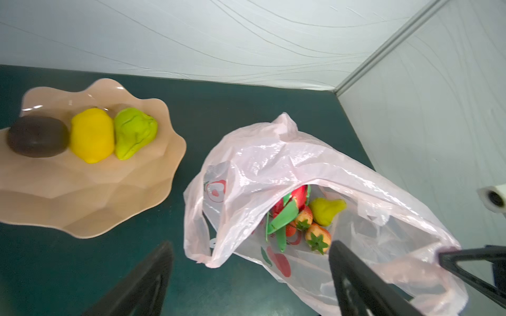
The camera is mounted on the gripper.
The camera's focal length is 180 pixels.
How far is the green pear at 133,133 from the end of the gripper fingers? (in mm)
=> 302 millimeters
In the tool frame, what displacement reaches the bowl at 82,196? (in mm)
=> 272 millimeters left, 100 millimeters down and 171 millimeters forward
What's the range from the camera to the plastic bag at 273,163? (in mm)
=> 243 millimeters
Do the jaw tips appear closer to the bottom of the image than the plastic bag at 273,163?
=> yes
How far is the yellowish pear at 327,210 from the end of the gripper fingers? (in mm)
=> 390 millimeters
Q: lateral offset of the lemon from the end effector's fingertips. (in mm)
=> 252 millimeters left
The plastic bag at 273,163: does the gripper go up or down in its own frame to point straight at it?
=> down
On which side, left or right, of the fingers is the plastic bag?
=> right
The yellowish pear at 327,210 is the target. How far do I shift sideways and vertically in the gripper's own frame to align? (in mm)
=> 189 millimeters right and 217 millimeters down
